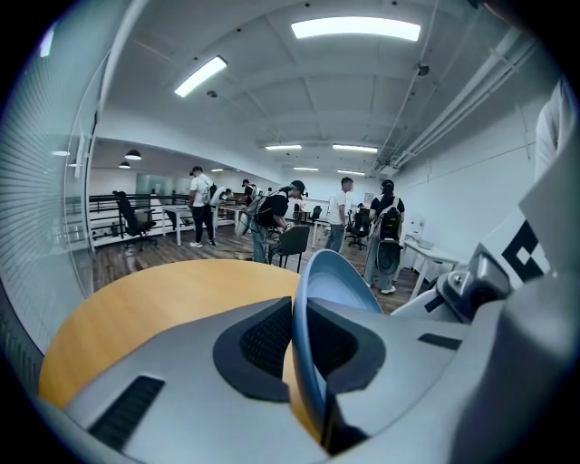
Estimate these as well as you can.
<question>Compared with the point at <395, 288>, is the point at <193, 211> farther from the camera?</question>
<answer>Yes</answer>
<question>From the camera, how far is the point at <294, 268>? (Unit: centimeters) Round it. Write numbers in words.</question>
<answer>Two hundred thirty-five centimetres</answer>
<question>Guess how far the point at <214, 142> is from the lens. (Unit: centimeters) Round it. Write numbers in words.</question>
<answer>Three hundred forty-seven centimetres</answer>
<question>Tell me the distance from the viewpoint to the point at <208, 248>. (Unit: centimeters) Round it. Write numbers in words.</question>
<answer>Two hundred fifty-two centimetres</answer>
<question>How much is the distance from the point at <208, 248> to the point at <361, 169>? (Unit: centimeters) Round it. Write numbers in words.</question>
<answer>Six hundred forty-eight centimetres</answer>
